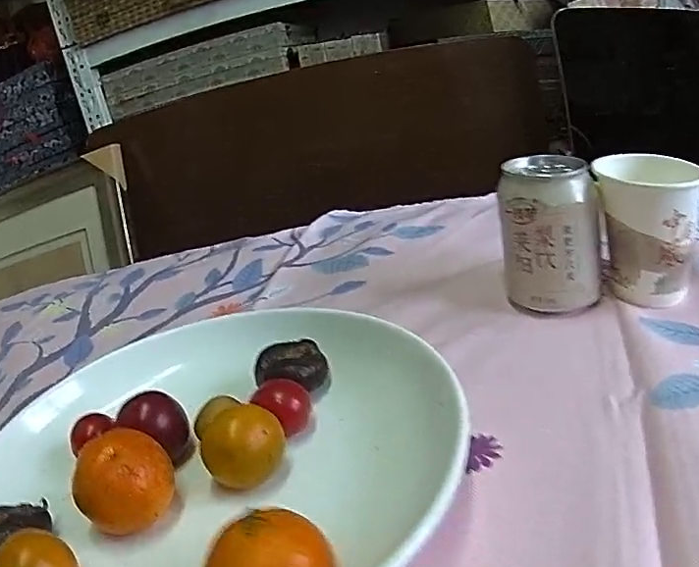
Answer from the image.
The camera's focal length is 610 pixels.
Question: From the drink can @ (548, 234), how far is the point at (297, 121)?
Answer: 33.2 inches

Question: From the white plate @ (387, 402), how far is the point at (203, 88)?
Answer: 40.9 inches

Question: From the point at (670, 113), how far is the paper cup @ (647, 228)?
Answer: 29.8 inches

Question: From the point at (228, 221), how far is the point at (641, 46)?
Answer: 32.7 inches

